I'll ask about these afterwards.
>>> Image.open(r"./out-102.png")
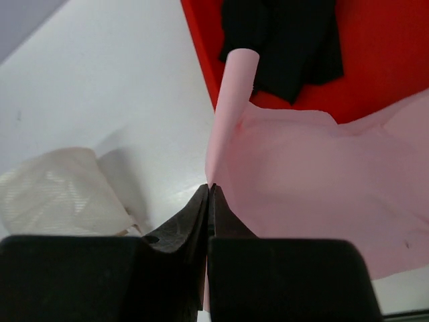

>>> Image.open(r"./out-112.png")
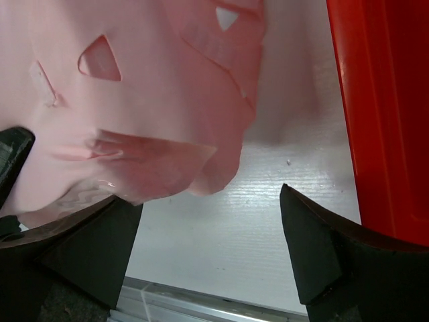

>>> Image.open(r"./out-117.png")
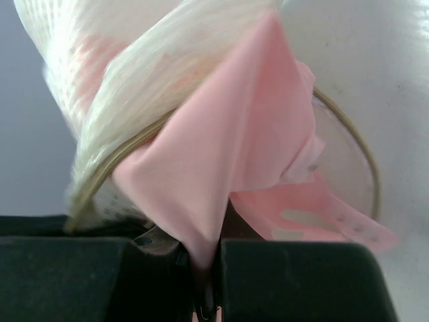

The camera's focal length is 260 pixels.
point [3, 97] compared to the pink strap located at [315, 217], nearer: The pink strap located at [315, 217]
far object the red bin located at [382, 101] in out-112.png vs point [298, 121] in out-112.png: Point [298, 121] in out-112.png
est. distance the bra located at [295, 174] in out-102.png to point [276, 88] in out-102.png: 13.5 cm
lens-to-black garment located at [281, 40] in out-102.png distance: 31.7 cm
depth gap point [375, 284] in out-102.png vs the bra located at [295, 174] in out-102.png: 4.6 cm
